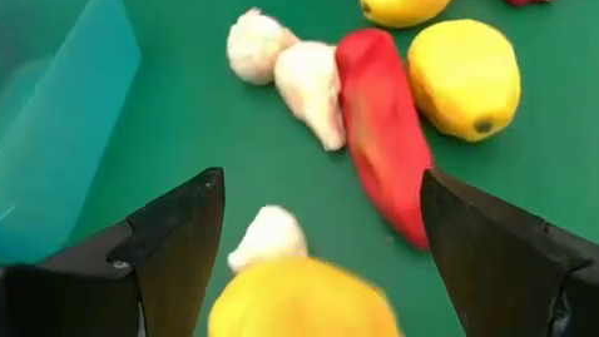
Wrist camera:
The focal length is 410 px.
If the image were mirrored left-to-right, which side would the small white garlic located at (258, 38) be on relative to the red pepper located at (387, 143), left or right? right
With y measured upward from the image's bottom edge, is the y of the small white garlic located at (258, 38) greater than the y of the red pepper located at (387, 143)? yes
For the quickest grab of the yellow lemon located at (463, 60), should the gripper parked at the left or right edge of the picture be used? right
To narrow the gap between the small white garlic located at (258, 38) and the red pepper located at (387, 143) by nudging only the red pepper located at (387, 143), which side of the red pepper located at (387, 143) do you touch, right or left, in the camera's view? right
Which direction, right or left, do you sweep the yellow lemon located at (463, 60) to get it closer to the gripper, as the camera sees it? left
